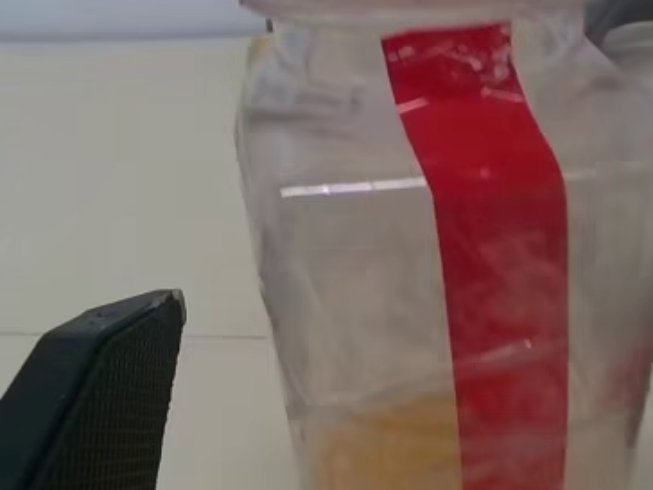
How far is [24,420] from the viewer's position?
0.209 ft

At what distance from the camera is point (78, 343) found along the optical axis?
0.074 meters

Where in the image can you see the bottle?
(445, 266)

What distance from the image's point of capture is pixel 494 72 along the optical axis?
68mm

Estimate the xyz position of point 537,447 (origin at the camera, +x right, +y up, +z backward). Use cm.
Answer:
(2.3, -2.2, -7.6)

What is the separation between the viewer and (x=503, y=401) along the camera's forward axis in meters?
0.073

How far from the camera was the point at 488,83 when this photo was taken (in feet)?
0.223

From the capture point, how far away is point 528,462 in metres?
0.076

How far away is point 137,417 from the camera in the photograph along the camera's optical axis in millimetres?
79

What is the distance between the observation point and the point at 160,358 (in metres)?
0.090

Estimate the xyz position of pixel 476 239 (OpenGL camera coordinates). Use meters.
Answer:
(0.014, 0.000, -0.065)
